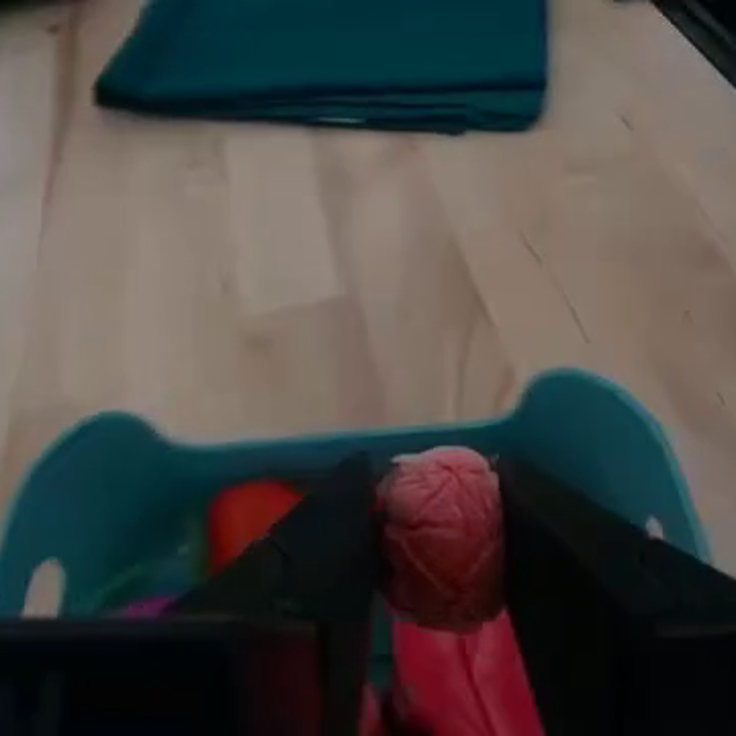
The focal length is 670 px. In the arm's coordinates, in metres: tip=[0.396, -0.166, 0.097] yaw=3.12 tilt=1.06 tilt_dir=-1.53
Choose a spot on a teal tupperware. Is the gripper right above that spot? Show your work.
Teal tupperware: pixel (119, 487)
Where the gripper would land: (434, 491)
Offset right in the picture ≈ -0.087 m
Offset up in the picture ≈ 0.037 m
Picture right, in the arm's axes = (cos(yaw), sin(yaw)) = (cos(3.12), sin(3.12)) = (-1.000, 0.022)
Picture up, in the arm's axes = (-sin(yaw), cos(yaw)) = (-0.022, -1.000)
Move = offset right * picture right + offset up * picture up = -0.087 * (-1.000, 0.022) + 0.037 * (-0.022, -1.000) = (0.086, -0.039) m
Target = tip + move = (0.396, -0.166) + (0.086, -0.039) = (0.482, -0.205) m
Length of the move = sqrt(0.086^2 + (-0.039)^2) = 0.094 m
Lined up (within 0.02 m)? 0.094 >= 0.02, so no
